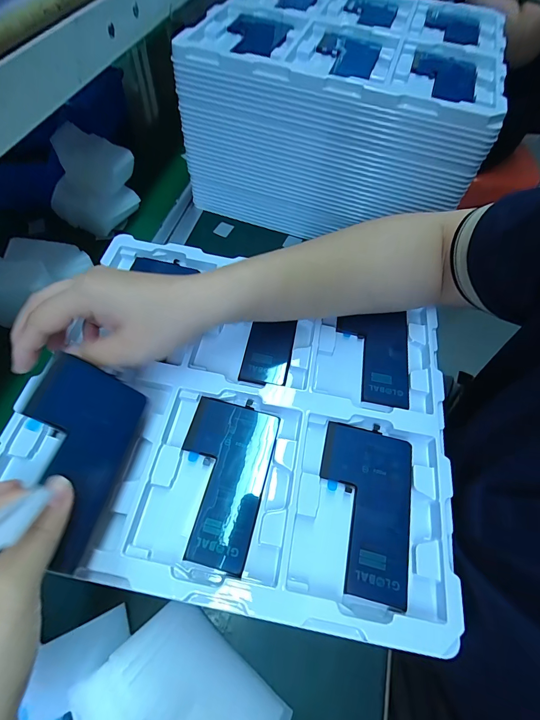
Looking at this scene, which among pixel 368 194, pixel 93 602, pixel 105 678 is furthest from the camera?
pixel 368 194

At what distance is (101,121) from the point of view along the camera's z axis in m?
0.527

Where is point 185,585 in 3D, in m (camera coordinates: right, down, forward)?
(-0.051, 0.135, 0.210)

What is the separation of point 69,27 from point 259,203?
9.40 inches

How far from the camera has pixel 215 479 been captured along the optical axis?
24.7 cm

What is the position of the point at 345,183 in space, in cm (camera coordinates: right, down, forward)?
(8.5, -20.0, 39.7)

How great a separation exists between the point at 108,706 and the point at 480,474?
268 mm

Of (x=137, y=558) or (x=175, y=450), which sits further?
(x=175, y=450)

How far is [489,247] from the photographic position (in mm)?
251

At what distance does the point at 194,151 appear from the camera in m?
0.425

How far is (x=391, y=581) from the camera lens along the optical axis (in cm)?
22.2

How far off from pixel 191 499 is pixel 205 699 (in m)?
0.124

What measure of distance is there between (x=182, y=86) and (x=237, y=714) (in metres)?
0.540

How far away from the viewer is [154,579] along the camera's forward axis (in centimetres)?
21.1

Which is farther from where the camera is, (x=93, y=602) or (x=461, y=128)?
(x=461, y=128)

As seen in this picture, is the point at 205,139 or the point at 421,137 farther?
the point at 205,139

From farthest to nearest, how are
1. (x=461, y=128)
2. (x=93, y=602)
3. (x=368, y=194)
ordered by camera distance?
1. (x=368, y=194)
2. (x=461, y=128)
3. (x=93, y=602)

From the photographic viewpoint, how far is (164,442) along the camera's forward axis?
255 millimetres

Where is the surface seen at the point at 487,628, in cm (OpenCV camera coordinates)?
(12.5, 15.5, 20.1)

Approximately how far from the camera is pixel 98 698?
0.204 meters

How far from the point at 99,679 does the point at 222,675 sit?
0.079 m

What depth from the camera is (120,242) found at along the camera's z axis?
1.135 ft

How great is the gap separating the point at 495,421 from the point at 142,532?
0.254 m
